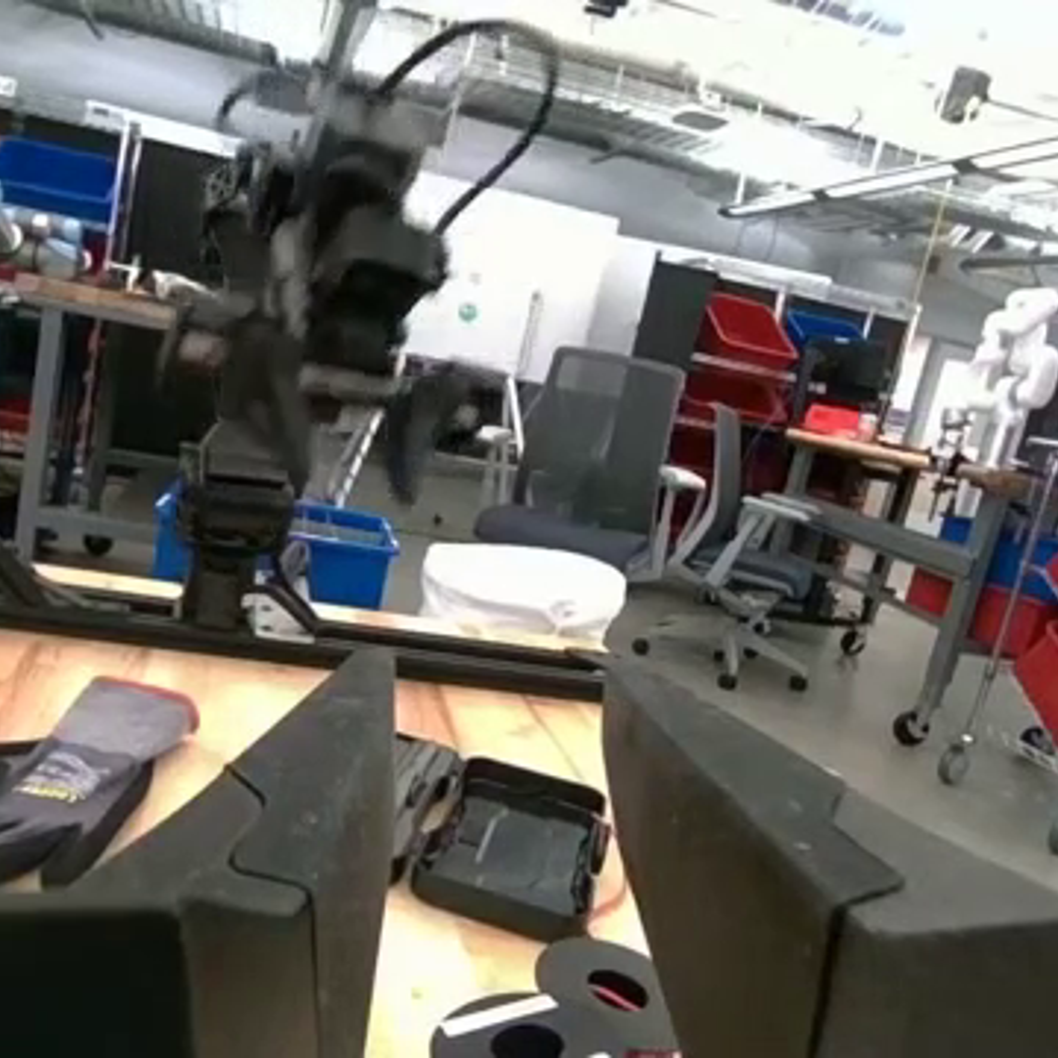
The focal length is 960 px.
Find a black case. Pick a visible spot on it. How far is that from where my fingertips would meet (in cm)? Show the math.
Where the fingertips would meet: at (509, 697), depth ≈ 10.9 cm
Black case: at (512, 856), depth ≈ 53.2 cm
Ahead = object depth - fingertip depth = 53.2 - 10.9 = 42.3 cm
Right of the fingertips ≈ 4.3 cm
Down from the fingertips ≈ 16.1 cm
Straight-line distance = √(ahead² + right² + down²) = √(42.3² + 4.3² + 16.1²) = 45.5 cm
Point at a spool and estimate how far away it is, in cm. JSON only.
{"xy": [598, 974], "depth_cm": 39.4}
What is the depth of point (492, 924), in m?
0.47
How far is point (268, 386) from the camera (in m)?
0.47
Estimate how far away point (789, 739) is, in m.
3.08
